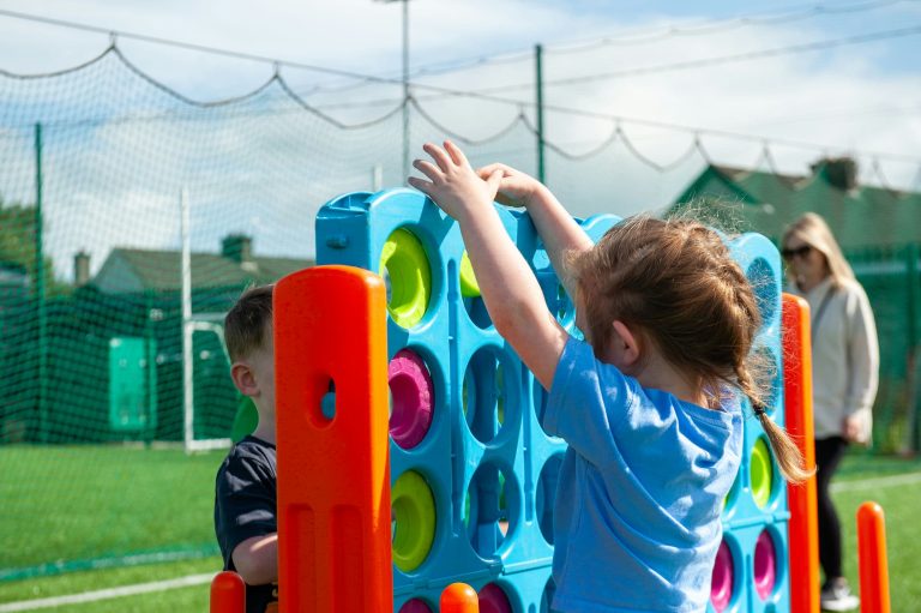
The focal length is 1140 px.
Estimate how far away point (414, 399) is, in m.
2.010
